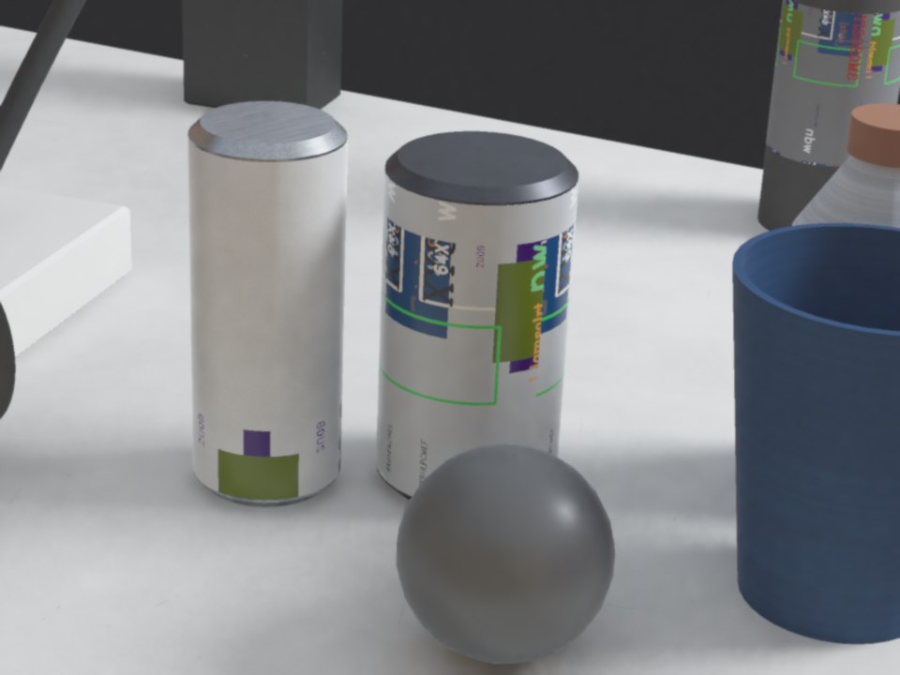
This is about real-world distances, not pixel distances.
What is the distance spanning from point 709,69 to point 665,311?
22.06 inches

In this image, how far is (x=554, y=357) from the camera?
25.46 inches

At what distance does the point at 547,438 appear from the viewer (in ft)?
2.16

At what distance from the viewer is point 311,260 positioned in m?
0.62

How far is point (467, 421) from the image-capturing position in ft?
2.10

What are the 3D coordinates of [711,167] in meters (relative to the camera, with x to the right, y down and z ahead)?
(0.141, -0.092, 1.013)

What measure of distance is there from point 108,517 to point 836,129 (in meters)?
0.42

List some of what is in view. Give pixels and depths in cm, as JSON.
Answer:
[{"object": "can", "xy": [267, 300], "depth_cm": 62.1}]

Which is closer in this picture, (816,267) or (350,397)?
(816,267)

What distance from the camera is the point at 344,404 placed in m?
0.73

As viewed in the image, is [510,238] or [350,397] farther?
[350,397]

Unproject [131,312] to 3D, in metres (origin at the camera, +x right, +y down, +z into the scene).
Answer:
(-0.137, -0.011, 0.805)

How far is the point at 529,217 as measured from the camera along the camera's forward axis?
24.13 inches

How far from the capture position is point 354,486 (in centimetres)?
67.4

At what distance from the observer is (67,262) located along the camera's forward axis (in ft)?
2.57

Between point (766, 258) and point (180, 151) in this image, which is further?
point (180, 151)

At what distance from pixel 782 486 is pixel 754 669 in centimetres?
5.8

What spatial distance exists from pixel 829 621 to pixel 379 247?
0.36 meters
